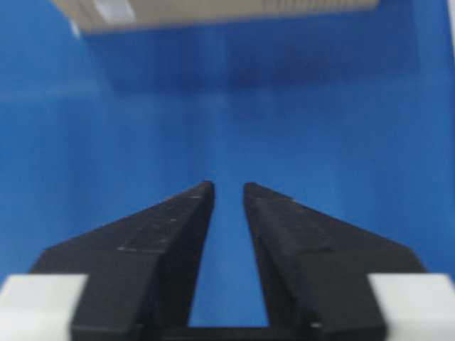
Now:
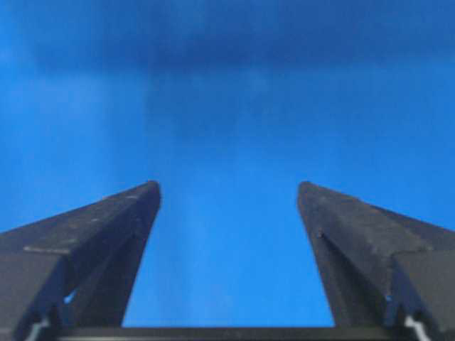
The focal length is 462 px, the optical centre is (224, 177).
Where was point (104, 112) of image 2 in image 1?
[154, 115]
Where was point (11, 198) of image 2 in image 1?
[87, 177]
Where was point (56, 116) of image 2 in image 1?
[121, 118]
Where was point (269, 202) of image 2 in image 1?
[272, 177]
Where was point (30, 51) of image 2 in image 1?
[106, 75]
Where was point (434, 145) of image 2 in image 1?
[391, 133]
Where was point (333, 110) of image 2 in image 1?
[316, 109]
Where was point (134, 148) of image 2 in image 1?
[175, 139]
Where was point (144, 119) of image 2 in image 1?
[182, 119]
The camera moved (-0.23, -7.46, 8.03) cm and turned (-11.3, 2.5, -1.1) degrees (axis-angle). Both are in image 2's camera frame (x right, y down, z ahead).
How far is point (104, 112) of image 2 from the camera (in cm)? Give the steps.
Same point in image 1: (154, 115)
Lens distortion: small
With the camera's turn undone = (154, 115) rotated by (11.3, -2.5, 1.1) degrees = (131, 16)
Disparity in y = 16 - 112 = -96 px
Pixels from centre = 16 - 177 = -161 px
Depth = (focal length * move down - pixels from centre * move ahead) / disparity = (462 * (-7.46) - (-161) * 8.03) / (-96) = (-3446.52 - (-1292.83)) / (-96) = -2153.69 / (-96) = 22.4 cm
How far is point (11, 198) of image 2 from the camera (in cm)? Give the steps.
Same point in image 1: (87, 177)
Lens distortion: small
With the camera's turn undone = (87, 177) rotated by (11.3, -2.5, 1.1) degrees = (63, 81)
Disparity in y = 81 - 198 = -117 px
Pixels from centre = 81 - 177 = -96 px
Depth = (focal length * move down - pixels from centre * move ahead) / disparity = (462 * (-7.46) - (-96) * 8.03) / (-117) = (-3446.52 - (-770.88)) / (-117) = -2675.64 / (-117) = 22.9 cm
